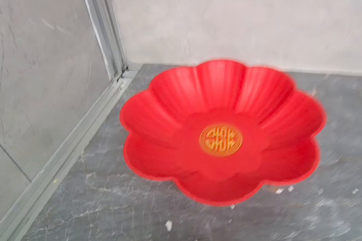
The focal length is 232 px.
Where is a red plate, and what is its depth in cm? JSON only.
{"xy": [165, 121], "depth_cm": 34.1}
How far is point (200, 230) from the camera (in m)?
0.242
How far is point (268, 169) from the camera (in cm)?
28.3
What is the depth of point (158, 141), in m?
0.310
